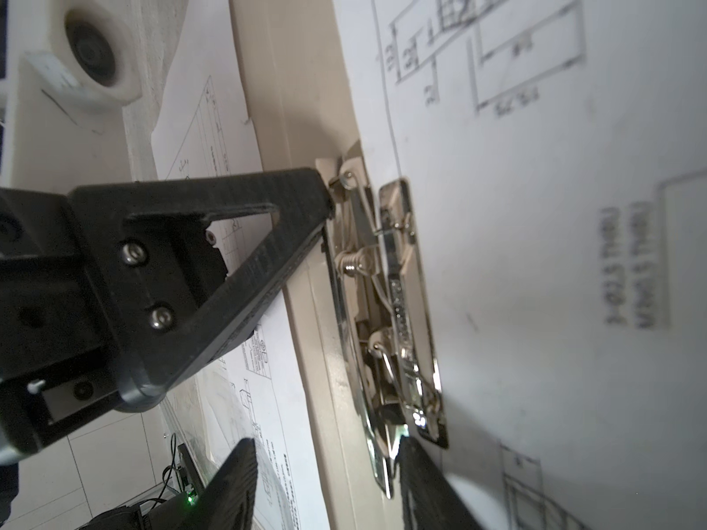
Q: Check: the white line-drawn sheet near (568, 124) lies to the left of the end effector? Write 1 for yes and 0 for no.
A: 0
